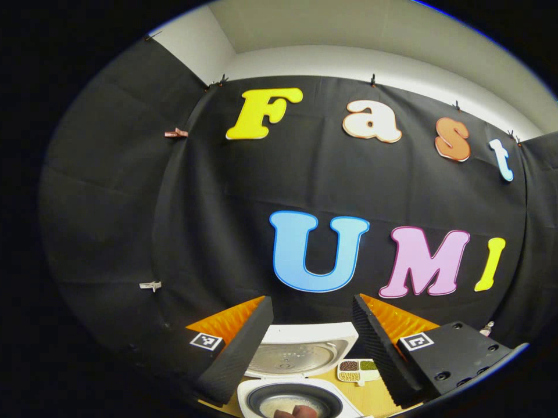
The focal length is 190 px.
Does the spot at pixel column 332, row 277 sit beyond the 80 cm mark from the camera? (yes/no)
No
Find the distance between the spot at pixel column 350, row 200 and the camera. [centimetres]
57.2 cm
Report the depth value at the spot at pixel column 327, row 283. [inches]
21.8 in
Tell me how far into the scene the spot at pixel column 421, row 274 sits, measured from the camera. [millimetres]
476 mm
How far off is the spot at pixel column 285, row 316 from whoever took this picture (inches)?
22.4 in
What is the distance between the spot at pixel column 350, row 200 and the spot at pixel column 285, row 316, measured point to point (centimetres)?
52.4 cm
